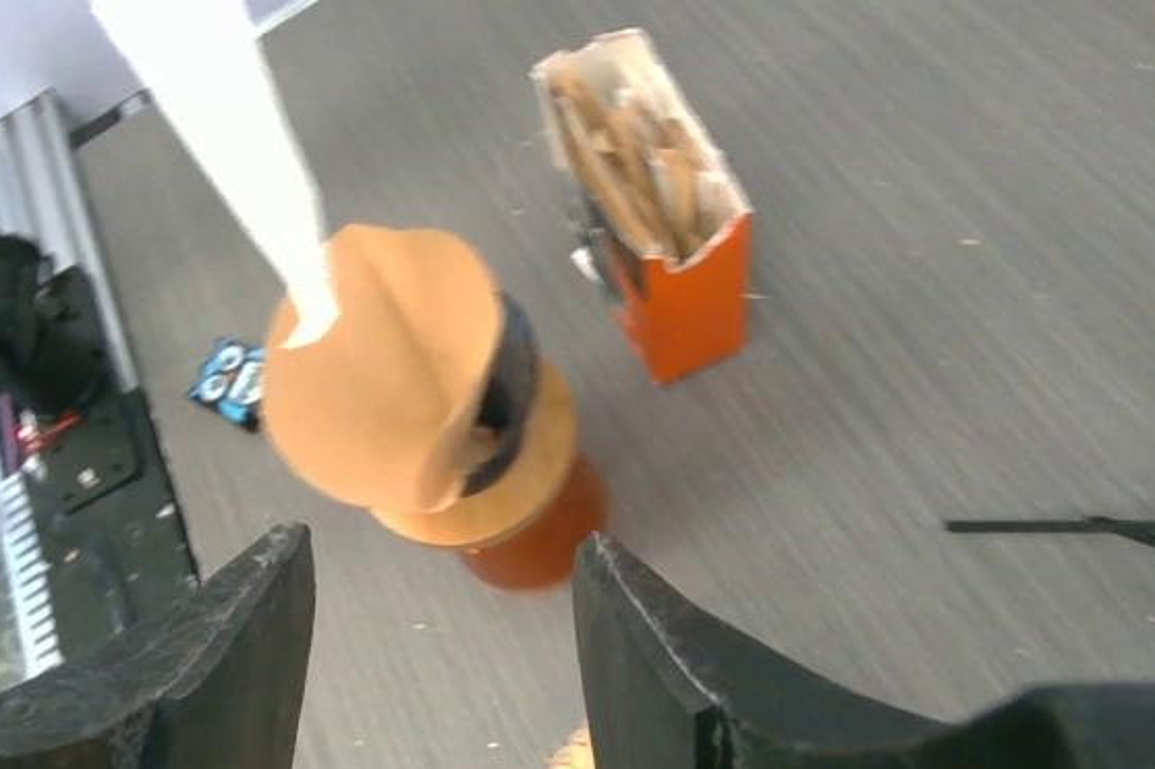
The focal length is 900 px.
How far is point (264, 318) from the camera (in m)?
0.626
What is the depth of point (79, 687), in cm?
8.2
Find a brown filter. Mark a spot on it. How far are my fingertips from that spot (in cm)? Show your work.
Where the fingertips would meet: pixel (441, 551), depth ≈ 14.9 cm
Brown filter: pixel (370, 390), depth ≈ 36.0 cm
Forward = object depth - fingertip depth = 36.0 - 14.9 = 21.1 cm
Right of the fingertips ≈ -3.3 cm
Down from the fingertips ≈ -3.9 cm
Distance = √(forward² + right² + down²) = √(21.1² + (-3.3)² + (-3.9)²) = 21.7 cm
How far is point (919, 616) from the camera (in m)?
0.438
